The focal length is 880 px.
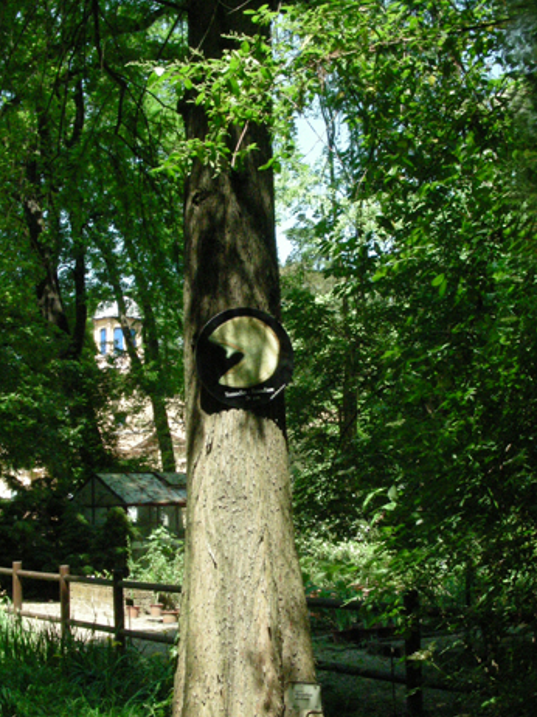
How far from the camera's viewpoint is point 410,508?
465cm

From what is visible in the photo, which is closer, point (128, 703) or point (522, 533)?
point (522, 533)

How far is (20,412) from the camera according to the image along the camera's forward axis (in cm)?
1905

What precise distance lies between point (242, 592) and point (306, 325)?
385 cm

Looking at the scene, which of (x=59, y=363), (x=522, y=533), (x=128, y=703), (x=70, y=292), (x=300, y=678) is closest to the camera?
(x=522, y=533)

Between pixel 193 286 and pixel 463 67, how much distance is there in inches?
82.9

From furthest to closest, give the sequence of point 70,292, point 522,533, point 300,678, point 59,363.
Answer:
point 70,292 > point 59,363 > point 300,678 > point 522,533

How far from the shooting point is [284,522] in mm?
5084

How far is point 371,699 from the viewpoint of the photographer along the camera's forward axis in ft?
23.6

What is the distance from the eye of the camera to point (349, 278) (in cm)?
704

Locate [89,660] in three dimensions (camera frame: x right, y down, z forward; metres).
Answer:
(-1.64, 2.75, 7.87)

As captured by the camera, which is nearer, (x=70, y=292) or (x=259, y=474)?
(x=259, y=474)

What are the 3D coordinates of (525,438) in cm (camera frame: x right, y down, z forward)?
(114, 35, 388)

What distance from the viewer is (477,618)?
14.4 ft

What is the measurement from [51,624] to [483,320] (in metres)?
7.07

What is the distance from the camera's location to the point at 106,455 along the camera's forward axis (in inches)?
1124

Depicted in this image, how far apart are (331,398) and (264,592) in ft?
13.6

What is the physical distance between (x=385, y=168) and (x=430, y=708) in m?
3.89

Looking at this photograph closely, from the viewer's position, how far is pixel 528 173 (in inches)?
159

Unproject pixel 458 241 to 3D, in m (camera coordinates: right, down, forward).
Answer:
(1.02, -0.63, 4.74)

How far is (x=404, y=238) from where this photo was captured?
513 cm

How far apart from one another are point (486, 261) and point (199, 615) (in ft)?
8.19

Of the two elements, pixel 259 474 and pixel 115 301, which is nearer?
pixel 259 474
